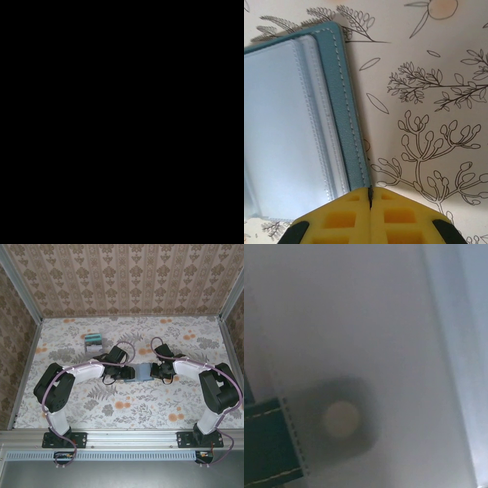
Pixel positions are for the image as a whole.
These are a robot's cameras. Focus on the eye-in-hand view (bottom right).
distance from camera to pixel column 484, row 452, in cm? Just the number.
12.8
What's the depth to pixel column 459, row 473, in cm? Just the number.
12.0
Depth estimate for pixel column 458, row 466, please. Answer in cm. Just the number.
11.9
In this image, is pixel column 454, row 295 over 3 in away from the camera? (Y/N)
Y.
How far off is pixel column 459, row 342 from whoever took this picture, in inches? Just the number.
4.8
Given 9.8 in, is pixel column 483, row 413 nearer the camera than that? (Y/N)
Y.
